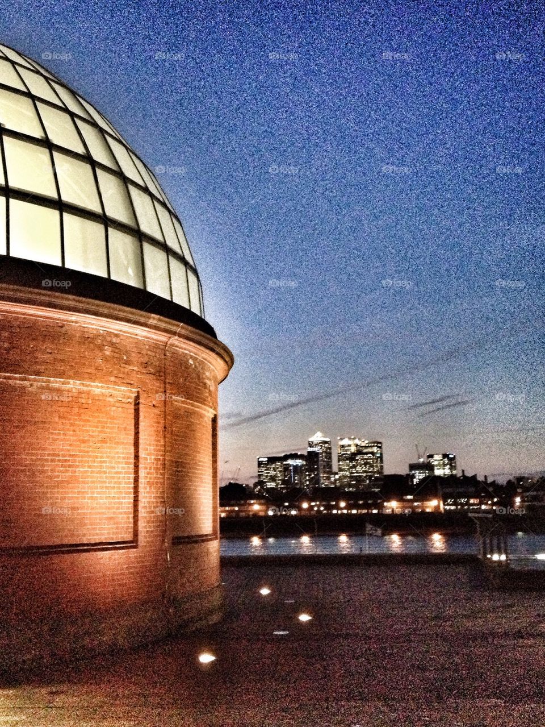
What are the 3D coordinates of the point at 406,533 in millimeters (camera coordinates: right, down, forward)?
(11727, 14826, 58531)

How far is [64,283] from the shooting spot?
1002 centimetres

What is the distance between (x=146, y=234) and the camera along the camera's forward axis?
12453mm

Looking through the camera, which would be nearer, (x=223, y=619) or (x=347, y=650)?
(x=347, y=650)

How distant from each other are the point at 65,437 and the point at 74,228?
3.37 metres

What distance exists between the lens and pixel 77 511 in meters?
10.1

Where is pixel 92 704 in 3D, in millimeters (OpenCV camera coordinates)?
(-2004, 3798, 7473)

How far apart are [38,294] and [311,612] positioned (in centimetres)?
798

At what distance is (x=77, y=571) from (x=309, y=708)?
4.35 meters

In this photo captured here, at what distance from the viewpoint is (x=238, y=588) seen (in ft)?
57.7

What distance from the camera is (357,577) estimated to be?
19219 mm

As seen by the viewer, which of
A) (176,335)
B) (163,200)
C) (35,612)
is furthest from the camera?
(163,200)

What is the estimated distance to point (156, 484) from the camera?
451 inches

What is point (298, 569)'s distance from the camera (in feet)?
72.9

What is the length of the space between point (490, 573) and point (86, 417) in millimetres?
12031

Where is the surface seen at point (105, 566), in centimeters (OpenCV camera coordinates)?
(-257, 312, 1031)

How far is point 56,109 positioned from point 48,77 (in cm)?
149

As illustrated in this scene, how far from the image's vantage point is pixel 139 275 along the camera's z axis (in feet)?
38.9

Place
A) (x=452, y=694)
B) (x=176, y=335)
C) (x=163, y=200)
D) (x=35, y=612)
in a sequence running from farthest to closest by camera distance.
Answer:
(x=163, y=200) > (x=176, y=335) > (x=35, y=612) > (x=452, y=694)

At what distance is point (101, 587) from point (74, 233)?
556 centimetres

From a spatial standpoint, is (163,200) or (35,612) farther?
(163,200)

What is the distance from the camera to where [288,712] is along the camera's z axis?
23.1 ft

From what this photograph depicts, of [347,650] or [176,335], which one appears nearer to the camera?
[347,650]
